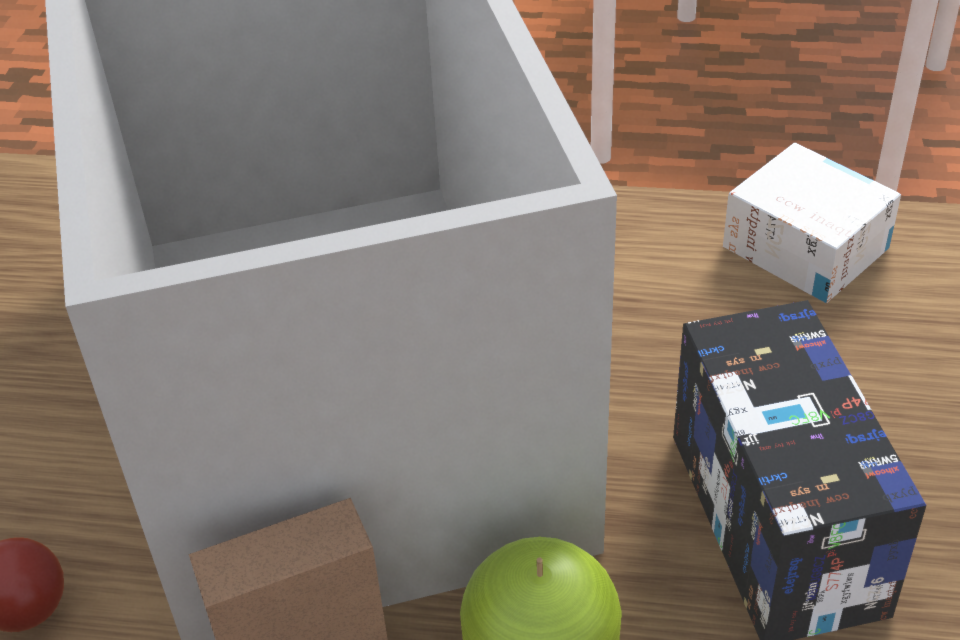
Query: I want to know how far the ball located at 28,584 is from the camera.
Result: 61.5 cm
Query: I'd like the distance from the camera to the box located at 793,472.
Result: 58.2 cm
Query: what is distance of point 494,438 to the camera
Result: 58.0 cm
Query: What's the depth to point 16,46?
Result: 215.1 cm
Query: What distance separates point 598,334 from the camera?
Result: 55.3 cm
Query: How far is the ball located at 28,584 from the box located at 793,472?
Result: 34.1 cm
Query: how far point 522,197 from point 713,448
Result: 19.2 cm
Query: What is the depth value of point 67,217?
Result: 50.9 cm
